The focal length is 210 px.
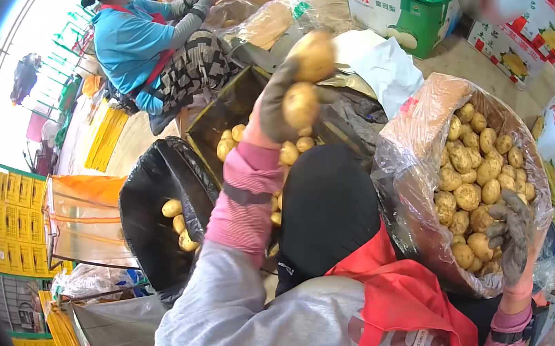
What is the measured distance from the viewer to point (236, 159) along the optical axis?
12.09 inches

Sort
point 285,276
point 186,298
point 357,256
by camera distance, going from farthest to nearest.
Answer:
point 285,276 > point 357,256 > point 186,298

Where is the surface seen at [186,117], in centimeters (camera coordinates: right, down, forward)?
(-46.1, -28.3, 97.8)

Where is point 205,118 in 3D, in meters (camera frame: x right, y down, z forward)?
(-0.290, -0.222, 0.804)

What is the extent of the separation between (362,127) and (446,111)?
39.1cm

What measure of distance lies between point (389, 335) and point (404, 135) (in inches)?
14.86

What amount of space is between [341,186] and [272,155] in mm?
132

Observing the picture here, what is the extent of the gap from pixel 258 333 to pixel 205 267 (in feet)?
0.433

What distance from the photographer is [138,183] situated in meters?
0.770

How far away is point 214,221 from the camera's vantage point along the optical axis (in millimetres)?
328

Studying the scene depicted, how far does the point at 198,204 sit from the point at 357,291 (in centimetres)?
46.3

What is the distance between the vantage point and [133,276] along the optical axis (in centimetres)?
80.7

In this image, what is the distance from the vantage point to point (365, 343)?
0.490 ft

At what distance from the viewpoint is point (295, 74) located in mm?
260

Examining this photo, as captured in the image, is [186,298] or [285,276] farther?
[285,276]

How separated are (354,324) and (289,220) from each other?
21.8cm

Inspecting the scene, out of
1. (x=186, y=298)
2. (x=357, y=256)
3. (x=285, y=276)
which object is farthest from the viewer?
(x=285, y=276)

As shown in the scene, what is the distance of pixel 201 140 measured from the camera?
2.838 ft

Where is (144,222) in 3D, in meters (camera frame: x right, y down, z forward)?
(-0.578, 0.205, 0.767)

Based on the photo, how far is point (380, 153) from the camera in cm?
47.0

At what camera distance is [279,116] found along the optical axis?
0.290 metres

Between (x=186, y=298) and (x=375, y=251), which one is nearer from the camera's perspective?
(x=186, y=298)
